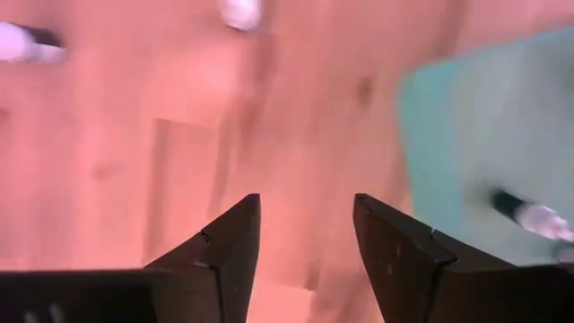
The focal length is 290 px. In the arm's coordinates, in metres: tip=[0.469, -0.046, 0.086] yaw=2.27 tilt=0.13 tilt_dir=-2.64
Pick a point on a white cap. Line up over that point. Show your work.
White cap: at (16, 40)
Where the gripper would land: (298, 155)
Offset right in the image ≈ -0.144 m
Offset up in the image ≈ 0.066 m
Image right, in the arm's axes = (cos(yaw), sin(yaw)) = (cos(2.27), sin(2.27)) = (-0.644, 0.765)
Image up, in the arm's axes = (-sin(yaw), cos(yaw)) = (-0.765, -0.644)
Move = offset right × image right + offset up × image up = -0.144 × (-0.644, 0.765) + 0.066 × (-0.765, -0.644) = (0.042, -0.153) m
New position = tip + move = (0.469, -0.046) + (0.042, -0.153) = (0.511, -0.199) m
Distance to move = √(0.042² + (-0.153)²) = 0.159 m
Lined up already (within 0.02 m)? 0.159 ≥ 0.02, so no
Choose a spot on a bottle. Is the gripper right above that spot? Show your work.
Bottle: at (534, 216)
Where the gripper would land: (298, 155)
Offset right in the image ≈ 0.148 m
Offset up in the image ≈ -0.033 m
Image right, in the arm's axes = (cos(yaw), sin(yaw)) = (cos(2.27), sin(2.27)) = (-0.644, 0.765)
Image up, in the arm's axes = (-sin(yaw), cos(yaw)) = (-0.765, -0.644)
Move = offset right × image right + offset up × image up = 0.148 × (-0.644, 0.765) + (-0.033) × (-0.765, -0.644) = (-0.070, 0.134) m
New position = tip + move = (0.469, -0.046) + (-0.070, 0.134) = (0.399, 0.088) m
Distance to move = √((-0.070)² + 0.134²) = 0.151 m
Lined up (within 0.02 m)? 0.151 ≥ 0.02, so no
